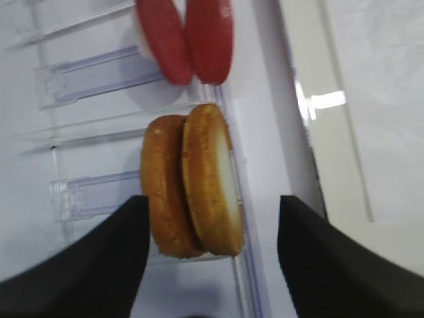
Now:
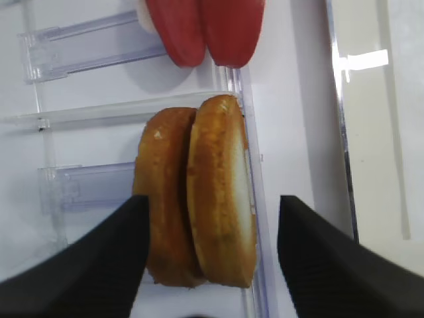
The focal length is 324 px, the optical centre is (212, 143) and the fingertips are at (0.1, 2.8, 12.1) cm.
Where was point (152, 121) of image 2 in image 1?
[152, 124]
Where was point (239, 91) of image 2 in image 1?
[222, 104]
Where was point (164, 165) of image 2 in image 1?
[164, 152]
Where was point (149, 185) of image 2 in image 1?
[153, 168]
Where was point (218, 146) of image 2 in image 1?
[205, 135]
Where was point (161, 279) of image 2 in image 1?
[164, 248]
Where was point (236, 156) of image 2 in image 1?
[219, 142]
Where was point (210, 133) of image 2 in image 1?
[198, 127]
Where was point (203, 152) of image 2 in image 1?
[193, 140]
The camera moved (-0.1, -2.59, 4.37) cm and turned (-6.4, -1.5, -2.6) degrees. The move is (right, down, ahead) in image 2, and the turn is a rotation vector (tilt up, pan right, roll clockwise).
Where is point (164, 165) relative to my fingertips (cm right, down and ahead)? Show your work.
Match in image 1: (164, 152)
Lens distortion: small
Corrected for the turn = (164, 152) rotated by (6.4, 1.5, 2.6) degrees = (173, 114)
Disparity in y = 114 - 165 = -51 px
Pixels from centre = 114 - 143 = -29 px
Depth = (focal length · move down - pixels from centre · move ahead) / disparity = (324 · (-2.59) - (-29) · 4.37) / (-51) = (-839.16 - (-126.73)) / (-51) = -712.43 / (-51) = 14.0 cm
Right of the camera = (x - centre x) · depth / focal length = (164 - 212) · 14.0 / 324 = -2.1 cm
Down from the camera = (y - centre y) · depth / focal length = (165 - 143) · 14.0 / 324 = 1.0 cm
Offset = (right, down, depth) - fingertips = (-2.1, 1.0, 14.0) - (0.1, 2.8, 12.1) = (-2.2, -1.8, 1.9) cm
Between the fingers? no
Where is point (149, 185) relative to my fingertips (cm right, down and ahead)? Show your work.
Match in image 1: (153, 168)
Lens distortion: small
Corrected for the turn = (153, 168) rotated by (6.4, 1.5, 2.6) degrees = (162, 129)
Disparity in y = 129 - 185 = -56 px
Pixels from centre = 129 - 143 = -14 px
Depth = (focal length · move down - pixels from centre · move ahead) / disparity = (324 · (-2.59) - (-14) · 4.37) / (-56) = (-839.16 - (-61.18)) / (-56) = -777.98 / (-56) = 13.9 cm
Right of the camera = (x - centre x) · depth / focal length = (149 - 212) · 13.9 / 324 = -2.7 cm
Down from the camera = (y - centre y) · depth / focal length = (185 - 143) · 13.9 / 324 = 1.8 cm
Offset = (right, down, depth) - fingertips = (-2.7, 1.8, 13.9) - (0.1, 2.8, 12.1) = (-2.8, -1.0, 1.8) cm
Between the fingers? no
